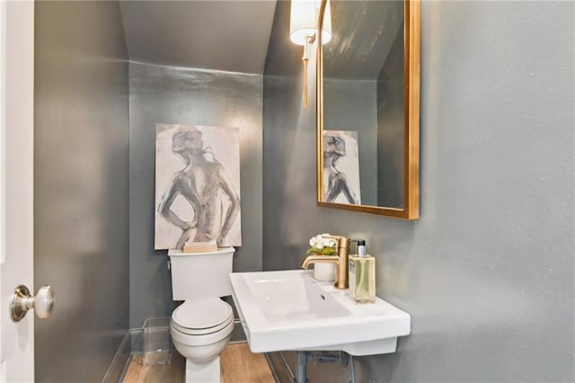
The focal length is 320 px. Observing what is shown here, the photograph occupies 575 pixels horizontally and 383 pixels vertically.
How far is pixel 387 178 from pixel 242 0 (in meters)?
1.97

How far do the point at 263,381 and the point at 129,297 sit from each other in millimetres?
1241

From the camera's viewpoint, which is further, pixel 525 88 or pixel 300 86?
pixel 300 86

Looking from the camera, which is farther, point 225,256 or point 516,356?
point 225,256

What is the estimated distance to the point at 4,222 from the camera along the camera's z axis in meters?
0.56

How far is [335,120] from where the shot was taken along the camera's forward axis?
1.42m

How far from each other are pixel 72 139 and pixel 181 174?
1.20m

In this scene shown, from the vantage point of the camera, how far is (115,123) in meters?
2.12

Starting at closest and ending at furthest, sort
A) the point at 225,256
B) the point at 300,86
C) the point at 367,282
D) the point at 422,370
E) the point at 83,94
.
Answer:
the point at 422,370, the point at 367,282, the point at 83,94, the point at 300,86, the point at 225,256

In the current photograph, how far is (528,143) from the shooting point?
57cm

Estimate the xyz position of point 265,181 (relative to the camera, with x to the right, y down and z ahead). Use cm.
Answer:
(-19, -9, 278)

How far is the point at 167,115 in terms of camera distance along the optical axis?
2.66 m

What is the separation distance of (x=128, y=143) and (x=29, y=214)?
2.08m

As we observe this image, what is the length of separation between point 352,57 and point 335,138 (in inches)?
13.3

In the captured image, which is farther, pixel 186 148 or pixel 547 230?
pixel 186 148

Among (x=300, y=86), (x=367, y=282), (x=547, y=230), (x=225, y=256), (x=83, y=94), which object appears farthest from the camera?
(x=225, y=256)

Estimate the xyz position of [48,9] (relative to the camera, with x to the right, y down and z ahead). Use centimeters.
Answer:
(-83, -63, 111)

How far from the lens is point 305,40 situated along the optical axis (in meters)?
1.62

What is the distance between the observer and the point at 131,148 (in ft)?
8.45

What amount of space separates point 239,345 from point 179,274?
2.72 feet

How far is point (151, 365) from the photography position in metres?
2.36

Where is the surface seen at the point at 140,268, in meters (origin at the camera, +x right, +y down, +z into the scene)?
(-1.18, 0.62, 2.57)

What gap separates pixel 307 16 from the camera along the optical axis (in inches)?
62.1
